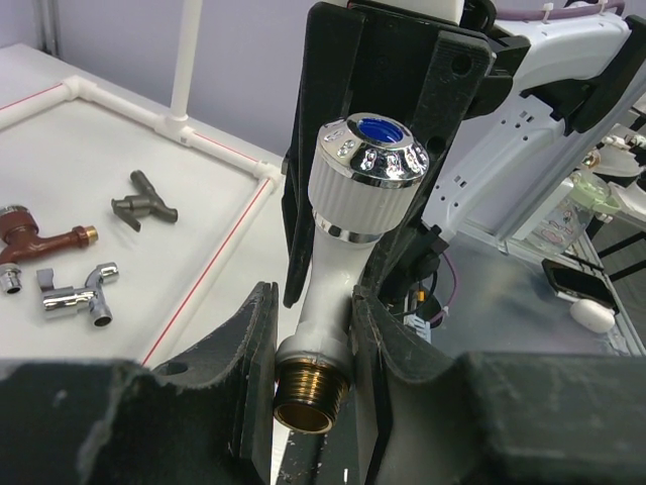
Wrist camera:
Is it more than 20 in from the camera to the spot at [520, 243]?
Yep
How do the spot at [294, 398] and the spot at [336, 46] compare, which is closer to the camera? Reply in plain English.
The spot at [294, 398], it seems.
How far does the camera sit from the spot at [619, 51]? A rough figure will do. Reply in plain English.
The spot at [619, 51] sits about 15 in away.
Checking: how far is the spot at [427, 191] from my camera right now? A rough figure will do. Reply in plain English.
I'd say 8 in.
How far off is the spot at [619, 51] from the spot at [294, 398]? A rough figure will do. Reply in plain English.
Straight line: 19 in.
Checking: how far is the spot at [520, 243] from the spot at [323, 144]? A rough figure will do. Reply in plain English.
They're about 34 in apart.
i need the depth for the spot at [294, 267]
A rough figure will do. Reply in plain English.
That's 7 in.
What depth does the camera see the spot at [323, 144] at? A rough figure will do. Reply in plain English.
5 in, roughly.
